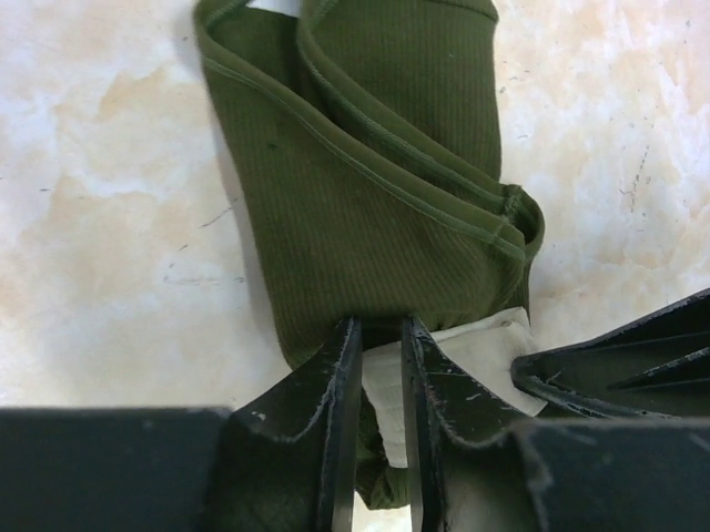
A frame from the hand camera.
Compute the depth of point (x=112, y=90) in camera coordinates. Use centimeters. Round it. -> 13
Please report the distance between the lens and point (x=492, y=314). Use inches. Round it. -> 7
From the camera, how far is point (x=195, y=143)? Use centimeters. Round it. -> 14
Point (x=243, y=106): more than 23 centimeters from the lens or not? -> no
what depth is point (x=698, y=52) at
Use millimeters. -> 222
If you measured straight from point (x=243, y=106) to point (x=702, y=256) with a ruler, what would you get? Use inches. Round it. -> 9
